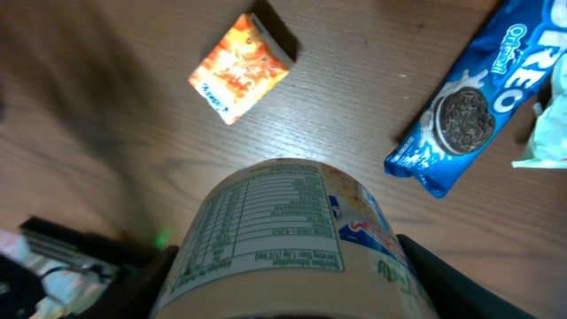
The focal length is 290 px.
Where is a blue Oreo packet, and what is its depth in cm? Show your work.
Location: (500, 70)
Opposite edges: (451, 68), (512, 113)
Apparent span = √((512 − 451)² + (113 − 68)²) = 76 px
True span ≈ 5.1 cm
Depth = focal length × true span / apparent span = 290 × 5.1 / 76 = 19.5 cm
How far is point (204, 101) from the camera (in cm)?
27.6
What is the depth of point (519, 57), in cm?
17.7
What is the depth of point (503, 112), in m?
0.194
